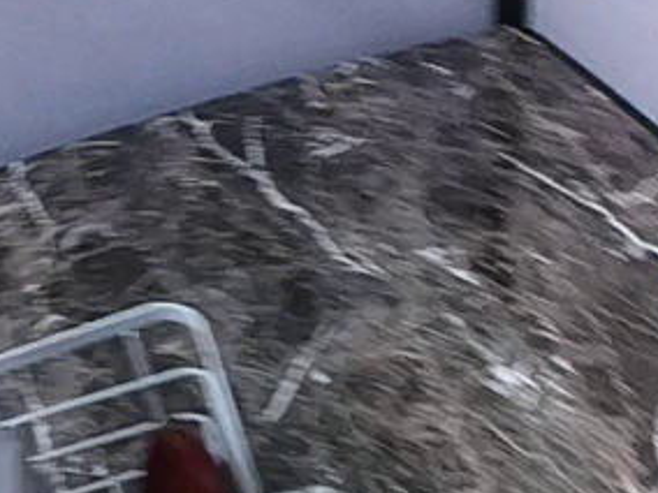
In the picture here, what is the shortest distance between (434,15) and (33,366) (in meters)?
0.557

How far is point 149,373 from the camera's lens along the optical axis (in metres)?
0.477

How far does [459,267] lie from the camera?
1.721ft

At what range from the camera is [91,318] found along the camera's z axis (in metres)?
0.521

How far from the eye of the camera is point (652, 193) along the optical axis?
0.568m

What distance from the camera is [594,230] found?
0.543 meters

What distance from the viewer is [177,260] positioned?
1.828 feet

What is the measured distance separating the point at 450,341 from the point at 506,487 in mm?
107

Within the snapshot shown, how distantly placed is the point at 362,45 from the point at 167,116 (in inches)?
8.80

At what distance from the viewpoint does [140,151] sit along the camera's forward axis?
67.2 centimetres

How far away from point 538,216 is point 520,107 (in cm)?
15.0

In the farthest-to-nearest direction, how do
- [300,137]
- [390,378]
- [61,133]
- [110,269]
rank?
[61,133] → [300,137] → [110,269] → [390,378]

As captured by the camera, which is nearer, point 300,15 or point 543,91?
point 543,91

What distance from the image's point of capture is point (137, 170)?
65.3cm

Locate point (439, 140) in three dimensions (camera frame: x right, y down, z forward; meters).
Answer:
(0.090, -0.087, 0.643)

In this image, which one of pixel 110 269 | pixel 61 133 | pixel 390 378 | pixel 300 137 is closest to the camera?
pixel 390 378

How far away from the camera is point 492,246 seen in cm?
53.8

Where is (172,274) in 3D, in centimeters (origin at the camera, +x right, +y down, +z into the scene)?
(-10.9, 1.9, 54.7)

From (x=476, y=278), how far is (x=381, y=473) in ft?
0.528

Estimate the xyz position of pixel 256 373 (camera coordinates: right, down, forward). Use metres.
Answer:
(-0.044, 0.076, 0.470)

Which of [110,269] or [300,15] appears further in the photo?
[300,15]

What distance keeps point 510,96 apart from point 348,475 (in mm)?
407

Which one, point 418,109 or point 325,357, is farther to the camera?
point 418,109
